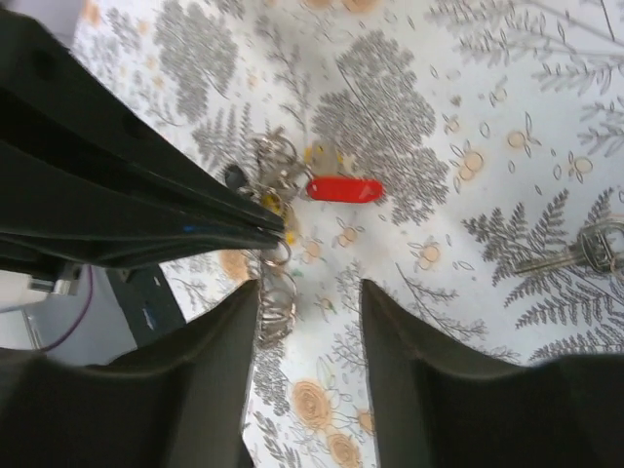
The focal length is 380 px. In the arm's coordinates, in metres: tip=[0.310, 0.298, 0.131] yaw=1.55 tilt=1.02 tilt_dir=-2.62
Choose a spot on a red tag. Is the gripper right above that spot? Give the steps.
Red tag: pixel (349, 189)
Spot straight below the gripper: (430, 261)
Error right in the picture ≈ -0.039 m
Error up in the picture ≈ 0.044 m
Picture right, in the arm's axes = (cos(yaw), sin(yaw)) = (cos(1.55), sin(1.55)) = (0.021, 1.000)
Picture up, in the arm's axes = (-sin(yaw), cos(yaw)) = (-1.000, 0.021)
Move = error right × picture right + error up × picture up = -0.039 × (0.021, 1.000) + 0.044 × (-1.000, 0.021) = (-0.045, -0.038) m
New position = tip + move = (0.310, 0.298) + (-0.045, -0.038) = (0.265, 0.260) m
Distance to move = √((-0.045)² + (-0.038)²) = 0.059 m
Lined up (within 0.02 m)? 0.059 ≥ 0.02, so no
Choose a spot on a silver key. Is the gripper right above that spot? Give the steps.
Silver key: pixel (592, 251)
Spot straight below the gripper: (430, 261)
Error right in the picture ≈ 0.083 m
Error up in the picture ≈ 0.012 m
Picture right, in the arm's axes = (cos(yaw), sin(yaw)) = (cos(1.55), sin(1.55)) = (0.021, 1.000)
Picture up, in the arm's axes = (-sin(yaw), cos(yaw)) = (-1.000, 0.021)
Move = error right × picture right + error up × picture up = 0.083 × (0.021, 1.000) + 0.012 × (-1.000, 0.021) = (-0.010, 0.083) m
New position = tip + move = (0.310, 0.298) + (-0.010, 0.083) = (0.300, 0.381) m
Distance to move = √((-0.010)² + 0.083²) = 0.084 m
Lined up (within 0.02 m)? 0.084 ≥ 0.02, so no
